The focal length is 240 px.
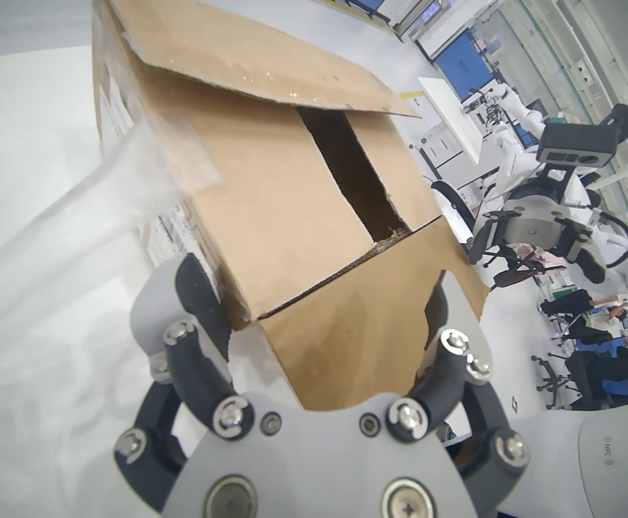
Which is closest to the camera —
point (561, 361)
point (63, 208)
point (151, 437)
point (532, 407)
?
point (151, 437)

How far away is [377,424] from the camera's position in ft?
0.183

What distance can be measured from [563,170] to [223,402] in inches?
15.99

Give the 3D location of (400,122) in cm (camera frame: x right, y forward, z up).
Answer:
(94.3, 270.5, 159.3)

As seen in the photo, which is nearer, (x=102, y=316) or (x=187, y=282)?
(x=187, y=282)

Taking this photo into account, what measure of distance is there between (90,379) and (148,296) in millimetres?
183

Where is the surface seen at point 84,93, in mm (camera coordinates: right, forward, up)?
(-265, 237, 184)

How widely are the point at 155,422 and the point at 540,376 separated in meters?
4.059

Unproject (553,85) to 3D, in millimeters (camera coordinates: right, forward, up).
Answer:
(4759, 4197, 3540)

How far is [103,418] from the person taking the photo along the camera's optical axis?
17.6cm

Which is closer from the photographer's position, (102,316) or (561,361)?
(102,316)

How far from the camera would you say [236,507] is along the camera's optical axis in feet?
0.140

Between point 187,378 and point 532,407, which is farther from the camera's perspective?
point 532,407

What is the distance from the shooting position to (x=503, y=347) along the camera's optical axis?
2339 millimetres

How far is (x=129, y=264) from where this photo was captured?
0.221 meters

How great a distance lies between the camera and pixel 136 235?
0.758ft

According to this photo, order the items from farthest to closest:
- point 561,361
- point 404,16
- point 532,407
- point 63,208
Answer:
point 404,16
point 561,361
point 532,407
point 63,208

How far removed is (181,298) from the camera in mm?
80

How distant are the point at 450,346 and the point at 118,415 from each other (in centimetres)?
25.7

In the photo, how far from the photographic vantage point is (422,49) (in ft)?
14.702

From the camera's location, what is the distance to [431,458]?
5.0 cm

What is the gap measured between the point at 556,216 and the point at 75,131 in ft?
1.736

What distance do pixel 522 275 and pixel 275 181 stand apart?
2871mm
